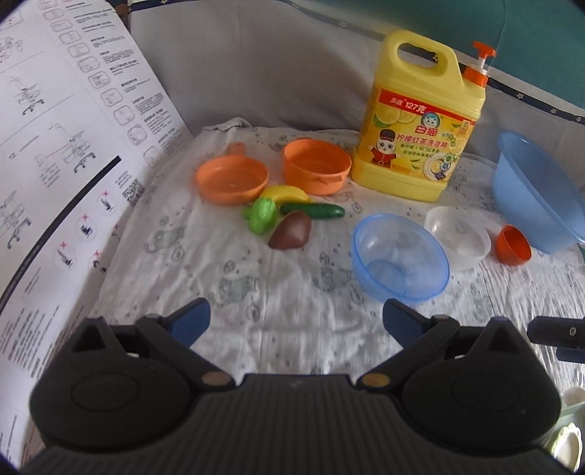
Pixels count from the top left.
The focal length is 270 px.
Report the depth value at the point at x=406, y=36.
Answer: 23.2 cm.
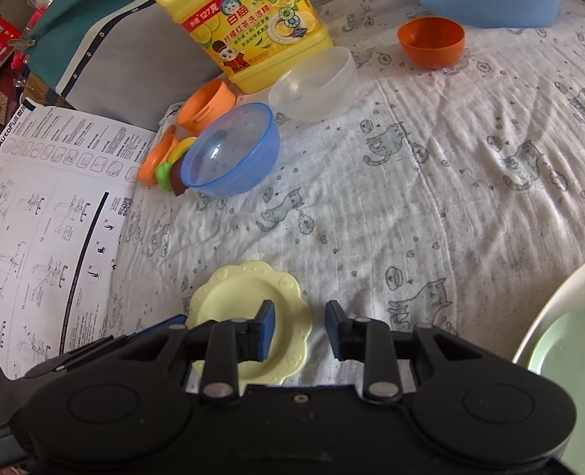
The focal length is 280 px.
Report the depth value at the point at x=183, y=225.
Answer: 29.8 cm.
